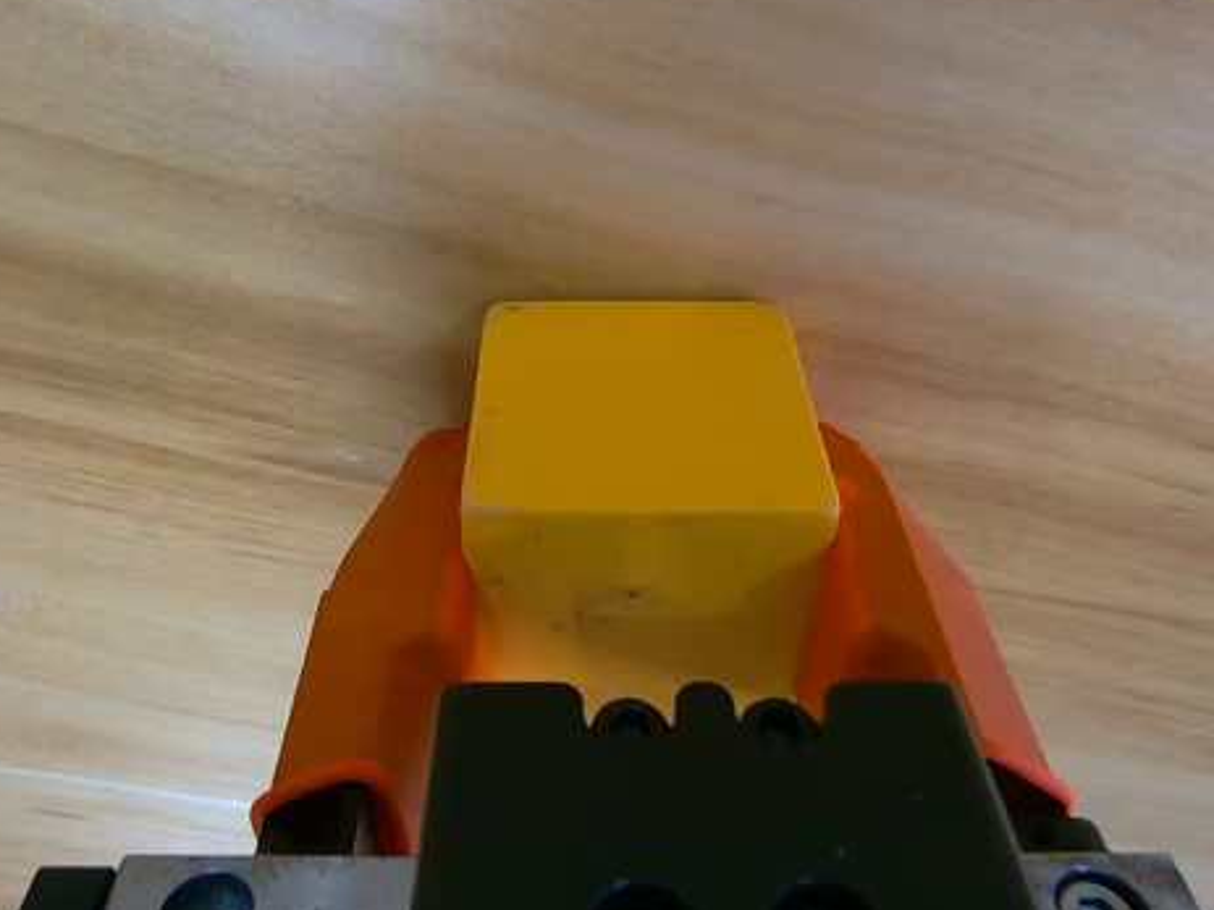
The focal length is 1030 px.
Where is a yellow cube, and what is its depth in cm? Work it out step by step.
Pixel: (648, 512)
Edge pixels: (462, 506), (837, 506)
Size in the image = 837 - 462 = 375 px
Real size ≈ 4.1 cm
Depth = focal length * real size / size in the image = 1030 * 4.1 / 375 = 11.3 cm
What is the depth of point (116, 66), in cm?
11.5
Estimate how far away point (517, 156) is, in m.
0.123
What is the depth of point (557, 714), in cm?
8.1
